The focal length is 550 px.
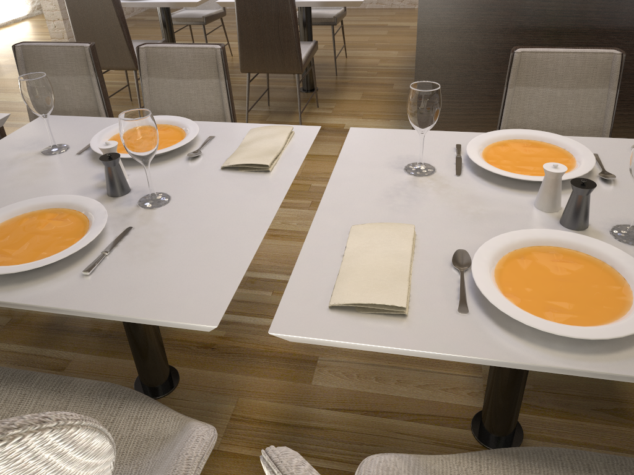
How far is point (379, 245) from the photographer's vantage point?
3.73ft

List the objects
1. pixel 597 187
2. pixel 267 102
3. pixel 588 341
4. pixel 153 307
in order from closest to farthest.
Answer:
pixel 588 341 < pixel 153 307 < pixel 597 187 < pixel 267 102

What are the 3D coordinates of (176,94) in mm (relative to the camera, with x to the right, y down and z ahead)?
(-563, -481, 2203)

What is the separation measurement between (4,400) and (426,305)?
3.00 ft

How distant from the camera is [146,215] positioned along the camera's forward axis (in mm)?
1314

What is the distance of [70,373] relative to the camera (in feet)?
6.26

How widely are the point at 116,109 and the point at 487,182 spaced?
3.50m

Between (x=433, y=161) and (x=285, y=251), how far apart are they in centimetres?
114

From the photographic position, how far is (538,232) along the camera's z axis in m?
1.12

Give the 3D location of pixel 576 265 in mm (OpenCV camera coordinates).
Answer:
(495, 98, 1047)

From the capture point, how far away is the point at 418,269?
109 cm

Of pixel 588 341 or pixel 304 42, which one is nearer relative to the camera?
pixel 588 341

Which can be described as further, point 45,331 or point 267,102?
point 267,102

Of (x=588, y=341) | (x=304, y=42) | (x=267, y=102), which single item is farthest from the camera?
(x=267, y=102)

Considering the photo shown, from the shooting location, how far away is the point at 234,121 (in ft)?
7.31

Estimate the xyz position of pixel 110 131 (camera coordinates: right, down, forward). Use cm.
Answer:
(-64, -26, 171)

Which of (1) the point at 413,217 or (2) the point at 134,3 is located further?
(2) the point at 134,3

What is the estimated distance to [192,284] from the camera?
1.08 meters

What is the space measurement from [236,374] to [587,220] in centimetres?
122

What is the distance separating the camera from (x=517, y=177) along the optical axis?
4.36 ft

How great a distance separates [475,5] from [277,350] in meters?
2.00

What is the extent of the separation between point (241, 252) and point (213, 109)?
1189mm

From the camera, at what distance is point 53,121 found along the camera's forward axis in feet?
6.18
